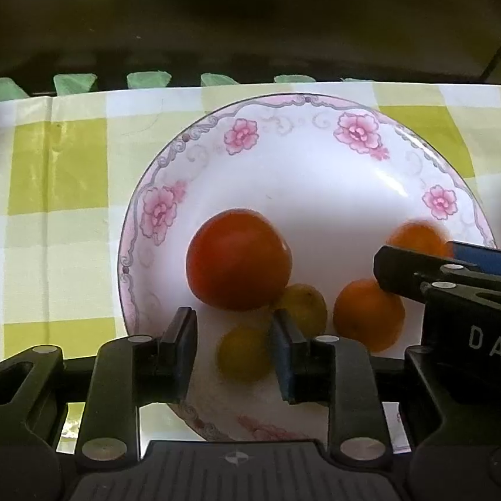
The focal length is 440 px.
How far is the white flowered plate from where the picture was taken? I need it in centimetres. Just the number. 23.0
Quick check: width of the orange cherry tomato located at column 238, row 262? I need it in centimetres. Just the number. 4.2
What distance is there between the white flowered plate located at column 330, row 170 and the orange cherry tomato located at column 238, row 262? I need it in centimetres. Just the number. 9.0
